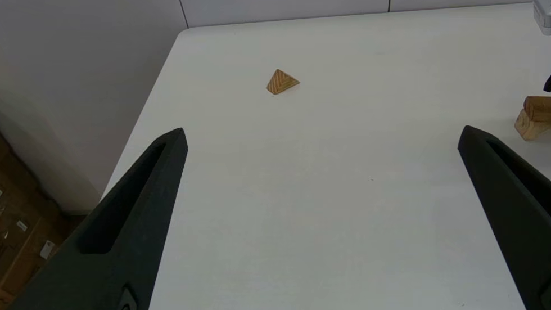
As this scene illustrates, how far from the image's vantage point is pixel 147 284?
87 mm

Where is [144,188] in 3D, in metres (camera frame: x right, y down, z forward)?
(-0.033, 0.009, 0.094)

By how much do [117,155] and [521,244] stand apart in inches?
41.99

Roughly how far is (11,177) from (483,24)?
122.9 centimetres

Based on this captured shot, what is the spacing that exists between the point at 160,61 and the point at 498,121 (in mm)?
658

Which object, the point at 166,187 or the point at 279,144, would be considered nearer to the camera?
the point at 166,187

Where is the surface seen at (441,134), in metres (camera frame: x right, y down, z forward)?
(0.210, -0.026, 0.444)

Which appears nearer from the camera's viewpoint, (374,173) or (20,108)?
(374,173)

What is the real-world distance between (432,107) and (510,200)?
42.9cm

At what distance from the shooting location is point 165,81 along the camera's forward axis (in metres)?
0.60

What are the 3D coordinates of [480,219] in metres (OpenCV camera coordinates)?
(0.209, 0.066, 0.354)

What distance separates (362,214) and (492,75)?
33.1 centimetres

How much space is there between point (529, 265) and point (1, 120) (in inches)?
46.33

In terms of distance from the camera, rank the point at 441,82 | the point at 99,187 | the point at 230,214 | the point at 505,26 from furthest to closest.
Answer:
the point at 99,187 → the point at 505,26 → the point at 441,82 → the point at 230,214

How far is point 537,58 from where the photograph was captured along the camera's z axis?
1.770ft

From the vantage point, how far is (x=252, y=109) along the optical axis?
0.52m

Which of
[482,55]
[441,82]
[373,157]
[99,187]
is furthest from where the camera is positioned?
[99,187]

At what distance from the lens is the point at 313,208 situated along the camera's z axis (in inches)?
15.29

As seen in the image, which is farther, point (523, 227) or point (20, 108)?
point (20, 108)

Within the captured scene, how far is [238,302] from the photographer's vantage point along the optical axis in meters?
0.33

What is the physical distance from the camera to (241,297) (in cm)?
32.9

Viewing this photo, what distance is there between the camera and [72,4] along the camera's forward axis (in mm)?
720

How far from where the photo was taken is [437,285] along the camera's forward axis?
1.028 feet
